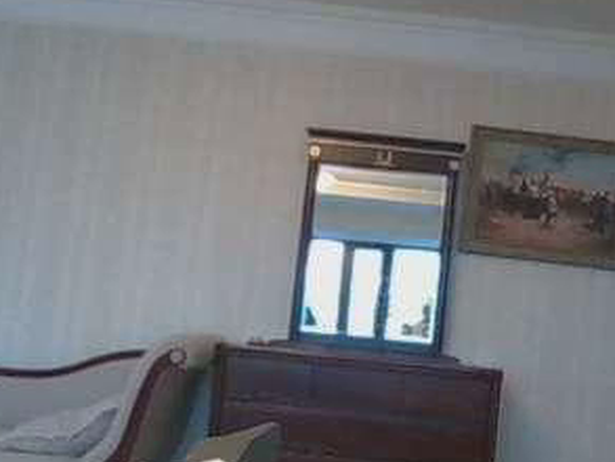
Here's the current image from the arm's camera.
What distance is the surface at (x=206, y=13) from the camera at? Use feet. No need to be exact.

The camera is 13 ft from the surface at (x=206, y=13).

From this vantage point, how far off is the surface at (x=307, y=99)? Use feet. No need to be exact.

It's roughly 13 ft from the lens.

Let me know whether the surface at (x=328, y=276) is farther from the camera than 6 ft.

yes

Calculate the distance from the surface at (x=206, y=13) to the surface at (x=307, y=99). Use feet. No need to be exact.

Looks like 2 ft.

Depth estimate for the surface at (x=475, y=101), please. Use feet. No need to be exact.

I'd say 13 ft.

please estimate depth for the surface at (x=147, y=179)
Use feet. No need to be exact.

About 13 ft from the camera.

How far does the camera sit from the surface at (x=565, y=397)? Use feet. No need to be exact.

Approximately 12 ft.

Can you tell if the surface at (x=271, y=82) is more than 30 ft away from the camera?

no

